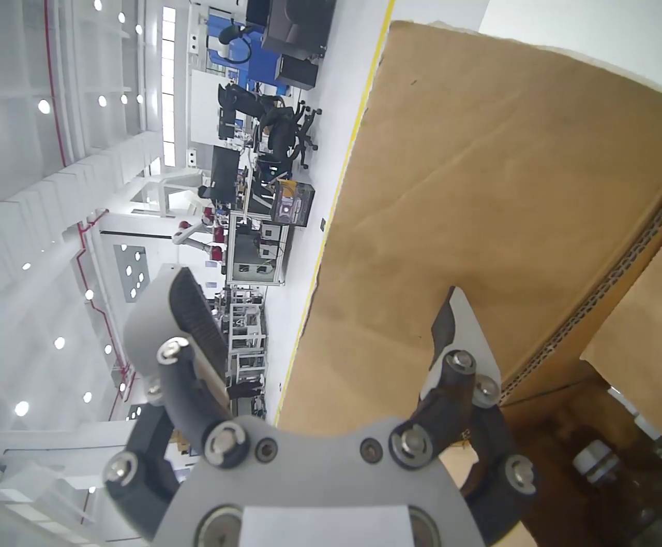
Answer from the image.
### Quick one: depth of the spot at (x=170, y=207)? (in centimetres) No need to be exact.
About 593 cm from the camera.

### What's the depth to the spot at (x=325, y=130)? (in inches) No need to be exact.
It's roughly 107 in from the lens.

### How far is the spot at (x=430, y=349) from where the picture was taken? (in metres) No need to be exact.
Its depth is about 0.12 m.

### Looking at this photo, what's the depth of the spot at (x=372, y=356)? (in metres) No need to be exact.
Roughly 0.13 m.

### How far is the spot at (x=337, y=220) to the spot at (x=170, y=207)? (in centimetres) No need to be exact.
My estimate is 709 cm.

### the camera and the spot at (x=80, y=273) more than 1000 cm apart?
No.

